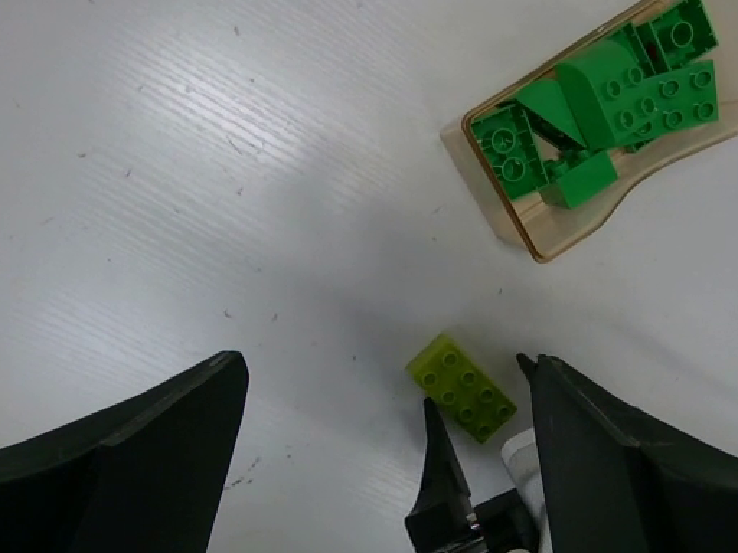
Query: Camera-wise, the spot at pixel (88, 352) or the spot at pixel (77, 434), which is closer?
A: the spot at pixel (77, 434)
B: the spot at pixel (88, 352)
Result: A
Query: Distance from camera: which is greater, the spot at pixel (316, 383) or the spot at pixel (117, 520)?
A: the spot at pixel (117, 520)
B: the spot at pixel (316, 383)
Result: B
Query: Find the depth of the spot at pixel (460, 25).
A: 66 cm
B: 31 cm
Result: B
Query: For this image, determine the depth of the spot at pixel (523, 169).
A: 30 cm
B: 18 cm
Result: A
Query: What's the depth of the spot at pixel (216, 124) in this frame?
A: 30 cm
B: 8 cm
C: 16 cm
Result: A
